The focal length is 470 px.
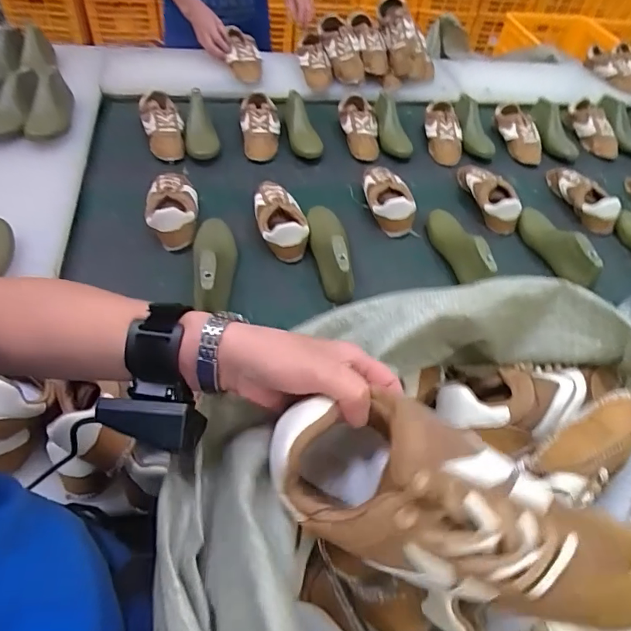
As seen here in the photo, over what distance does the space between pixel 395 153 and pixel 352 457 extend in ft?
3.355

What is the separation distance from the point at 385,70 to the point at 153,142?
0.713 meters

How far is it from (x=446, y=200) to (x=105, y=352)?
100.5 centimetres

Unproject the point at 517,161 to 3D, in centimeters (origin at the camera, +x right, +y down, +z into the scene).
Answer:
(54.2, -41.3, 126.5)

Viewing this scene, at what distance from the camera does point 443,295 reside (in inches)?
17.03

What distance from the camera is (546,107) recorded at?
54.65 inches

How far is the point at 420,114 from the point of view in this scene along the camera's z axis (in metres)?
1.368

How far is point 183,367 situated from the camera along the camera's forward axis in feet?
1.019

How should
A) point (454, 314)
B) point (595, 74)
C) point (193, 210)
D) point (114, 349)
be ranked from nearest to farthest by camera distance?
point (114, 349), point (454, 314), point (193, 210), point (595, 74)

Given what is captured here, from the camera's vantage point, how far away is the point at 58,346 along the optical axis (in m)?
0.321

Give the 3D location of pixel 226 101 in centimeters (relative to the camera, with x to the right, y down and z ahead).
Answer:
(-23.7, -57.1, 125.6)

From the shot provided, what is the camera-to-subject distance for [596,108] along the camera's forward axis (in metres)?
1.401

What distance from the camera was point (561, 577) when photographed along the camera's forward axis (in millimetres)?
246

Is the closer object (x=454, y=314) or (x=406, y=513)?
(x=406, y=513)

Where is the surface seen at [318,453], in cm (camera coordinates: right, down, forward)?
(0.2, 9.5, 32.6)

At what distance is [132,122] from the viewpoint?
1.125m

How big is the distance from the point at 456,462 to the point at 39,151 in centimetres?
118.9

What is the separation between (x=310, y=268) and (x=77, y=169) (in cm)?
64.2

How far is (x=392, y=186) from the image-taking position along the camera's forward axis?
1.025 meters

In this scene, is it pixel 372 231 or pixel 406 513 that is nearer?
pixel 406 513

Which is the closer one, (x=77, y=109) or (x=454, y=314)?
(x=454, y=314)

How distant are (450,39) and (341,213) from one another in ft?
4.772

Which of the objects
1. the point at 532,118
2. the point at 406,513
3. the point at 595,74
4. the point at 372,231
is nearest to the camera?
the point at 406,513
